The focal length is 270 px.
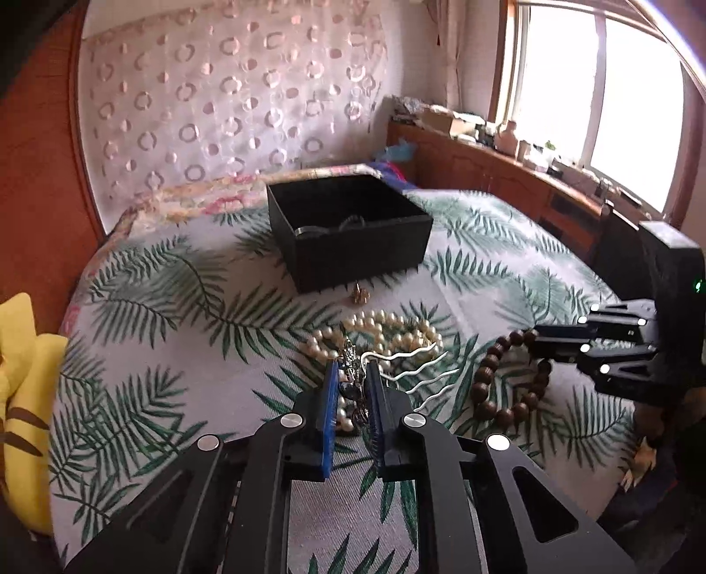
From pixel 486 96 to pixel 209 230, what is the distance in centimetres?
217.0

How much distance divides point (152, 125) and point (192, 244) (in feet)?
6.256

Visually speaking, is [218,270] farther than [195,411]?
Yes

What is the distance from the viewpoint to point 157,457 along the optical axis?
113mm

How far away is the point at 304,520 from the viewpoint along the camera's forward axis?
104 millimetres

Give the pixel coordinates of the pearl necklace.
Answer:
[388, 336]

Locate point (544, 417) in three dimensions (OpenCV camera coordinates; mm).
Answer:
(142, 86, 150)

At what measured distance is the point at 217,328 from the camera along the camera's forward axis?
0.631 feet

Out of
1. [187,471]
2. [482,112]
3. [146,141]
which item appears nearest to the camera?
[187,471]

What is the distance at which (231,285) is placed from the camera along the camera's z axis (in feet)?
0.753

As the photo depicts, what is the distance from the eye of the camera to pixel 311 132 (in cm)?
178.7

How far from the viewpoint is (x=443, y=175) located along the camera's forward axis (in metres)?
1.623

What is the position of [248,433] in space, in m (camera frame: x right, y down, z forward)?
(-0.061, 0.078, 0.138)

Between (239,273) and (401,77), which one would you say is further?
(401,77)

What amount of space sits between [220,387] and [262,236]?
0.613 ft

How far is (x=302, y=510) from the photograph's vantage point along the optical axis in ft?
0.357

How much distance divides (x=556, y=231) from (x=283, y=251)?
1354 mm

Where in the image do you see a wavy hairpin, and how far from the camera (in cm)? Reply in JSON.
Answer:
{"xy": [419, 367], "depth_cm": 18.2}

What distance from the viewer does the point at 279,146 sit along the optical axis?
1.771m
